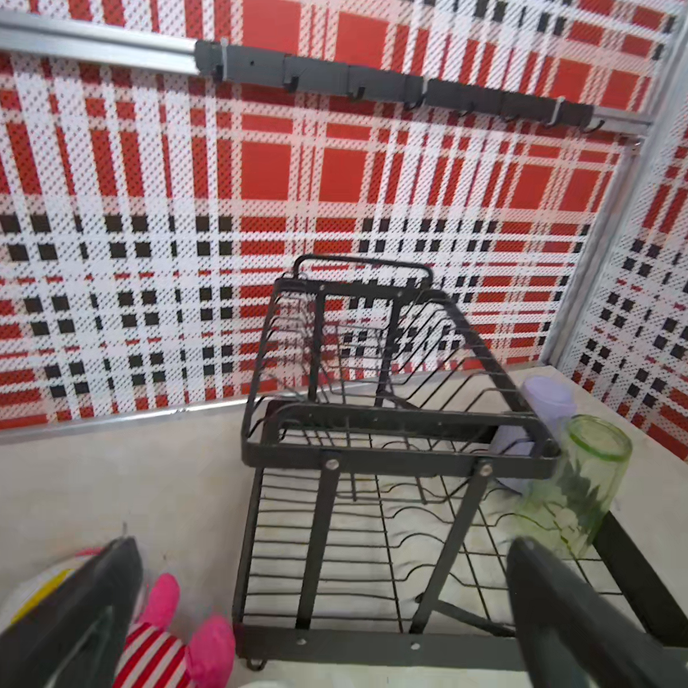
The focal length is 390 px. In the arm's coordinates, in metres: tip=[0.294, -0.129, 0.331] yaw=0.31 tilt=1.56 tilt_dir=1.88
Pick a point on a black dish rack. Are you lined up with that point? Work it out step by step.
Black dish rack: at (384, 519)
Spot straight below the gripper: below the picture
Error right in the picture ≈ 0.106 m
Error up in the picture ≈ 0.263 m
Picture right, in the arm's axes = (cos(yaw), sin(yaw)) = (cos(0.31), sin(0.31)) = (0.952, 0.305)
Picture up, in the arm's axes = (-sin(yaw), cos(yaw)) = (-0.305, 0.952)
Move = error right · picture right + error up · picture up = 0.106 · (0.952, 0.305) + 0.263 · (-0.305, 0.952) = (0.021, 0.283) m
Goal = tip + move = (0.294, -0.129) + (0.021, 0.283) = (0.315, 0.154) m
Distance to move = √(0.021² + 0.283²) = 0.284 m
Lined up (within 0.02 m)? 0.284 ≥ 0.02, so no
